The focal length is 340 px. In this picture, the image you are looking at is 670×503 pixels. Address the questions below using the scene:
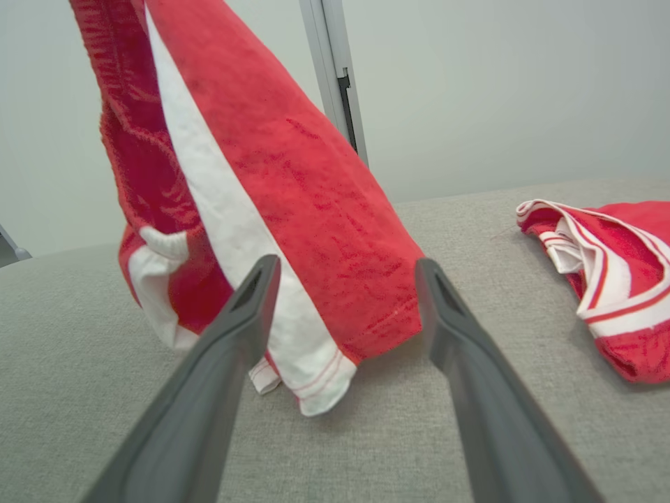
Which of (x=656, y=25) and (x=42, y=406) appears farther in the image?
(x=656, y=25)

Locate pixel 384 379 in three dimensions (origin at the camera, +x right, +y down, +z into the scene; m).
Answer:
(0.030, 0.078, 0.209)

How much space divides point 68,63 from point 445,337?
2.937 ft

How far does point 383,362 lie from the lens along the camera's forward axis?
0.22m

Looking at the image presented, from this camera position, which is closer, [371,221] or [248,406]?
[371,221]

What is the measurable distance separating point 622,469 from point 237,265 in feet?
0.66

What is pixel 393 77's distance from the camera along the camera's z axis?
0.59 meters

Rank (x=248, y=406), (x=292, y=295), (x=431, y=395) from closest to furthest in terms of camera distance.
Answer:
1. (x=292, y=295)
2. (x=431, y=395)
3. (x=248, y=406)

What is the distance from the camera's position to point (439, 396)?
0.19 m

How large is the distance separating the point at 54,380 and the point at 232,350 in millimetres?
294

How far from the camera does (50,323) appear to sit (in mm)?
351

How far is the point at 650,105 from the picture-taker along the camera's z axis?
1.750 feet

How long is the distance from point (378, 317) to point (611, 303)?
135 mm

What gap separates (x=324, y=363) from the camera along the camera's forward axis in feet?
0.55

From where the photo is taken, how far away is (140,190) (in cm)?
17.2

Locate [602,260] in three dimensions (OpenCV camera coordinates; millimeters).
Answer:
(167, 5, 203)

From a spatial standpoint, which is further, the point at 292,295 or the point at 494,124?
the point at 494,124

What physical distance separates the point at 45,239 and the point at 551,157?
125.8cm

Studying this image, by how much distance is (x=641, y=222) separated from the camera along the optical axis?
242 mm

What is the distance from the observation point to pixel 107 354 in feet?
0.94

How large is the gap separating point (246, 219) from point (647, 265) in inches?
9.92

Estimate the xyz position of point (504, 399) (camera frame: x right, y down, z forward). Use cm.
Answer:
(3.1, 2.7, 6.1)

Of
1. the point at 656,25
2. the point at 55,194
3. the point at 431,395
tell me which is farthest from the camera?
the point at 55,194
